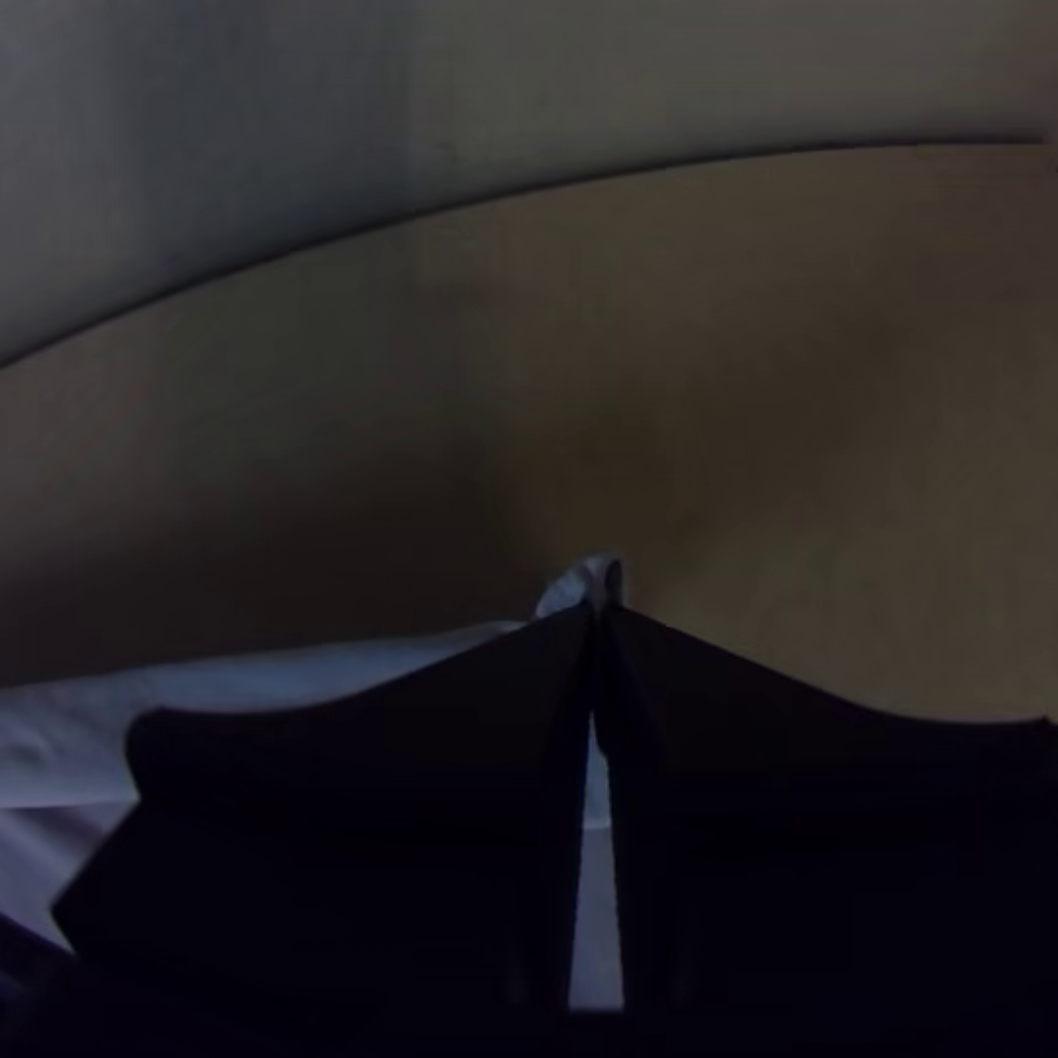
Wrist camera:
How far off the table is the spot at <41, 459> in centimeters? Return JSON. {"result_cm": 0.0}
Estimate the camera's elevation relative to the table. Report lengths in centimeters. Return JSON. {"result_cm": 19.5}
